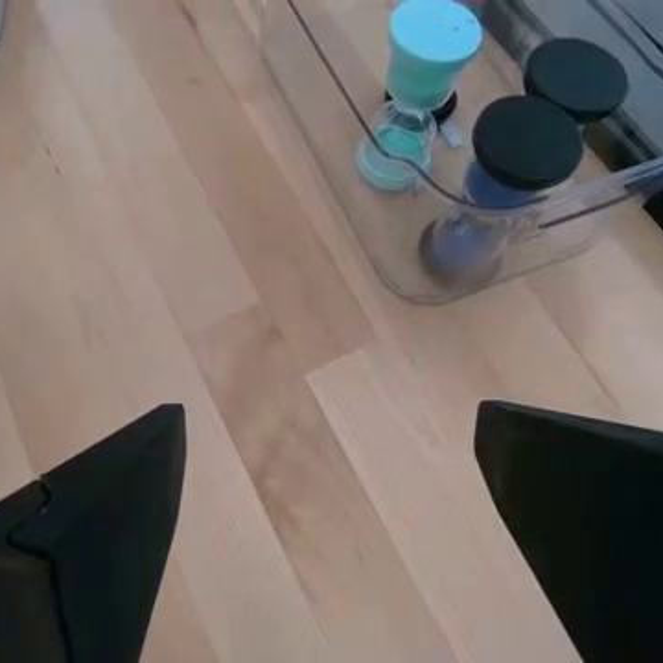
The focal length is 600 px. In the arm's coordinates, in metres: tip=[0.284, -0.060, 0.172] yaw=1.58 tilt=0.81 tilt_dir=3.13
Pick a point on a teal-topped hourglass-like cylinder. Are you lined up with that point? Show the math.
Teal-topped hourglass-like cylinder: at (435, 28)
Spot straight below the gripper: (295, 544)
Gap right in the image ~ 0.063 m
Gap up in the image ~ 0.218 m
Image right, in the arm's axes = (cos(yaw), sin(yaw)) = (cos(1.58), sin(1.58)) = (-0.009, 1.000)
Image up, in the arm's axes = (-sin(yaw), cos(yaw)) = (-1.000, -0.009)
Move = gap right * image right + gap up * image up = 0.063 * (-0.009, 1.000) + 0.218 * (-1.000, -0.009) = (-0.219, 0.061) m
Target = tip + move = (0.284, -0.060) + (-0.219, 0.061) = (0.065, 0.001) m
Distance to move = sqrt((-0.219)**2 + 0.061**2) = 0.227 m
Lined up (within 0.02 m)? 0.227 >= 0.02, so no
